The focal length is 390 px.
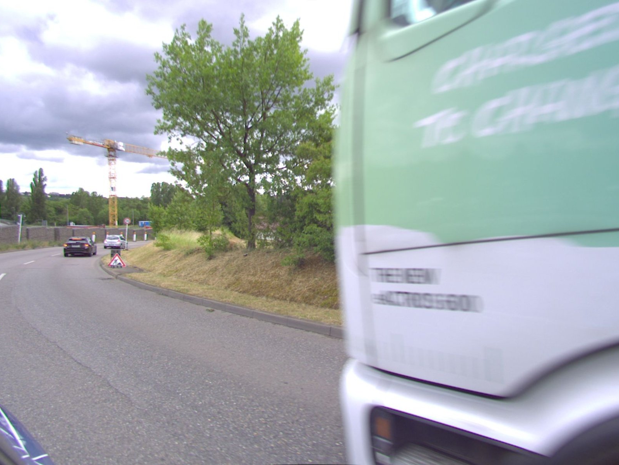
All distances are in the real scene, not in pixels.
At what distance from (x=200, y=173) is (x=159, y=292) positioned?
7.91 metres

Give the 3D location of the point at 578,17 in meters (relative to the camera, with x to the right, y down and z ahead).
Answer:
(0.75, -0.58, 1.06)

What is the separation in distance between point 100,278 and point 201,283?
692 centimetres

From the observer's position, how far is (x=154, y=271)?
16.7 metres

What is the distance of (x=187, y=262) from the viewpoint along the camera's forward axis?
15829 millimetres

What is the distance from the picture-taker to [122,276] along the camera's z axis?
53.4 ft

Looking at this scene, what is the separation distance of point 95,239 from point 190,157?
48.0 metres

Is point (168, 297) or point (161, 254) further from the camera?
point (161, 254)

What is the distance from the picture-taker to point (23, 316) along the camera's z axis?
26.6 ft

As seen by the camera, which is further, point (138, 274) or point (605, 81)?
point (138, 274)

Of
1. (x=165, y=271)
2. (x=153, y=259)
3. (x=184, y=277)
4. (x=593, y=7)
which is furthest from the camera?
(x=153, y=259)

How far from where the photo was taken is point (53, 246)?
4253cm

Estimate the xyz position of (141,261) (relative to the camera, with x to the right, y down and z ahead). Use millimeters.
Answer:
(-9590, 1591, 22106)

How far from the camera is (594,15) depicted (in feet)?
3.25

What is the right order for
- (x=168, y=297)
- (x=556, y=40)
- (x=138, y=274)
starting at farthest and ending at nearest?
(x=138, y=274)
(x=168, y=297)
(x=556, y=40)

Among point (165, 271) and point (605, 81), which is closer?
point (605, 81)

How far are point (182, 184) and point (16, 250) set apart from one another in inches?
936

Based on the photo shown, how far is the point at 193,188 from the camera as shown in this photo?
18.2 meters

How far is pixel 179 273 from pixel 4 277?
26.8 ft

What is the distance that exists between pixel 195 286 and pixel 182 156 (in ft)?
17.0

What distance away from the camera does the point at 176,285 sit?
1246 centimetres

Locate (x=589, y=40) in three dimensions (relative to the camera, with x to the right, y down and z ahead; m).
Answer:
(0.87, -0.58, 1.19)

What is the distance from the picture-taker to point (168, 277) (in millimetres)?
14603
